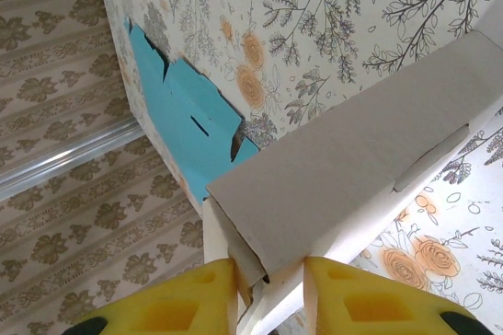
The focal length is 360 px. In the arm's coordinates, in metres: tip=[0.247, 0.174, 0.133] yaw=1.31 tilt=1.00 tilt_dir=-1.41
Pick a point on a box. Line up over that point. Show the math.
Box: at (324, 190)
Spot straight below the gripper: (282, 269)
Gap right in the picture ≈ -0.005 m (as if seen from straight overhead; perspective puts the point's pixel right of the landing spot)
Gap up in the picture ≈ 0.015 m
Picture right, in the arm's axes = (cos(yaw), sin(yaw)) = (cos(1.31), sin(1.31)) = (0.258, 0.966)
Picture up, in the arm's axes = (-sin(yaw), cos(yaw)) = (-0.966, 0.258)
Move = gap right · picture right + gap up · picture up = -0.005 · (0.258, 0.966) + 0.015 · (-0.966, 0.258) = (-0.016, -0.001) m
New position = tip + move = (0.247, 0.174) + (-0.016, -0.001) = (0.231, 0.173) m
Length of the move = √((-0.016)² + (-0.001)²) = 0.016 m
Lined up before moving (within 0.02 m)? 0.016 < 0.02, so yes
